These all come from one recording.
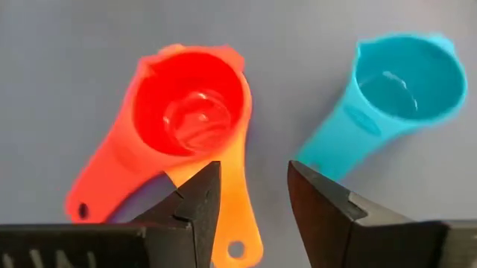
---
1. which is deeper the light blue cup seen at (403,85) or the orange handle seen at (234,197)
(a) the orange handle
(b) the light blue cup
(b)
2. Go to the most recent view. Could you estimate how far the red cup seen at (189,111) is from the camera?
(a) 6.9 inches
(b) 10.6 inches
(a)
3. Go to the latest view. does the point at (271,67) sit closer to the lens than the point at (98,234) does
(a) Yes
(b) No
(b)
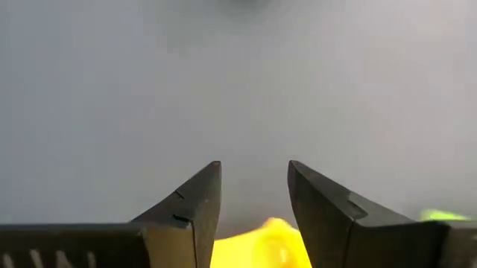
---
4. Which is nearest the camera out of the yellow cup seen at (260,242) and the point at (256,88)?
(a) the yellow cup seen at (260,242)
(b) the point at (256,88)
(a)
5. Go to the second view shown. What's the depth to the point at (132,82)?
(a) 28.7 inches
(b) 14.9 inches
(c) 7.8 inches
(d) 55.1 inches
(c)
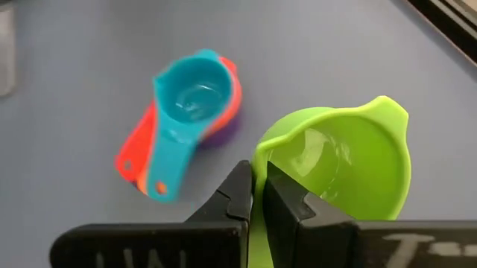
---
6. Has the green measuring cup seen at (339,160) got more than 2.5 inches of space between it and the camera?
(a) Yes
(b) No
(a)
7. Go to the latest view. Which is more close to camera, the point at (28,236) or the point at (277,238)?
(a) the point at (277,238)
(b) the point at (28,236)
(a)
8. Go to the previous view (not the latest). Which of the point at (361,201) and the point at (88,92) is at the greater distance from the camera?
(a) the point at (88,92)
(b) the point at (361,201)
(a)
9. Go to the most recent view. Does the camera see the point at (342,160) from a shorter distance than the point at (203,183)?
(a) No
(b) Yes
(b)
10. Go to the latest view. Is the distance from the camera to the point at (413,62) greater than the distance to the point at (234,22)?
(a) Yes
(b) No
(b)
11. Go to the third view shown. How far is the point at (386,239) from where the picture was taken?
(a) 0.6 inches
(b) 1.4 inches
(b)
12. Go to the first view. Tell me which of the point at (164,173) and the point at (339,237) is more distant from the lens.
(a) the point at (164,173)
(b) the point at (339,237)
(a)
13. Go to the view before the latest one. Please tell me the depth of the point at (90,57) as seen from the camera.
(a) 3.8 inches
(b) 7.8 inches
(b)
